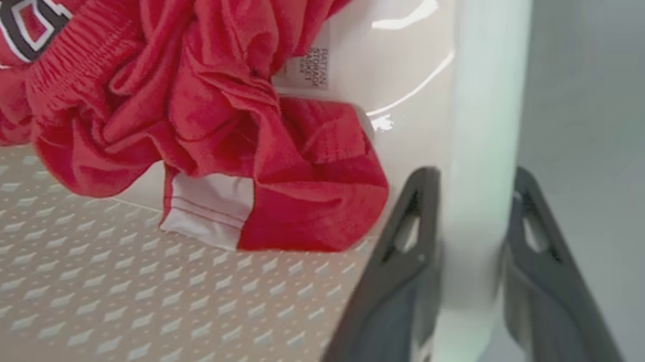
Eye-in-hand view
1. distance camera the point at (167, 255)
(Unit: cm) Number only.
28.5
2. Not the pixel distance, the real one: how far is the point at (167, 255) from the point at (592, 82) (cm)? Number only.
21.9
3. Camera distance of the point at (592, 82) (cm)? Number only.
23.1
4. Range to the point at (327, 216) (cm)? Number only.
27.2
5. Let me know the depth of the point at (202, 116). (Unit: cm) Number only.
24.8
6. In the actual world, the point at (114, 66) is how far from the point at (77, 145) (cm)? Number only.
4.1
7. Estimate the camera's range to the point at (114, 66). (Unit: cm) Number only.
23.4
8. Give the depth of the point at (77, 145) relative to the camera. (Unit: cm) Number only.
25.3
